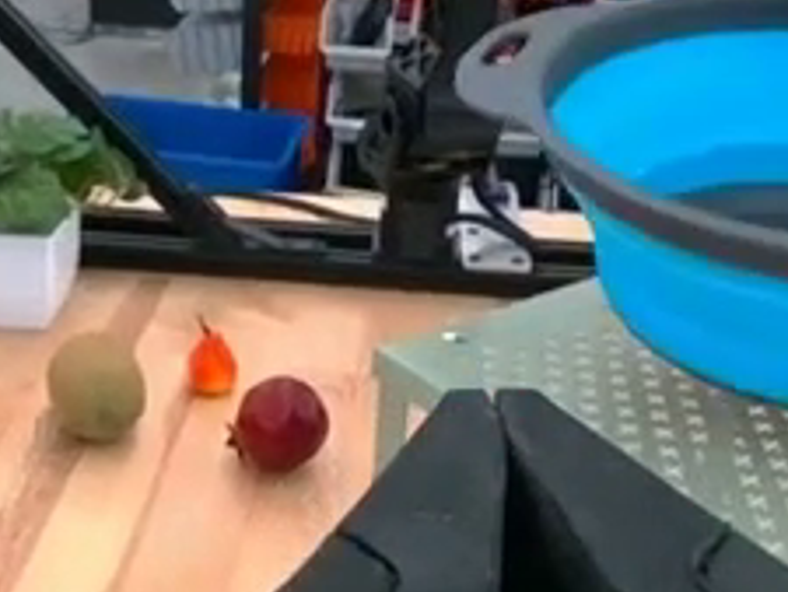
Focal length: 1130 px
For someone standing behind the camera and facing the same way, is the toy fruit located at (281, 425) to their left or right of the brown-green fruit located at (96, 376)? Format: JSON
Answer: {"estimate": "right"}
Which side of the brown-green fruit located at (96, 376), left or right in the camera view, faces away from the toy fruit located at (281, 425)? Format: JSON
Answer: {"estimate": "left"}
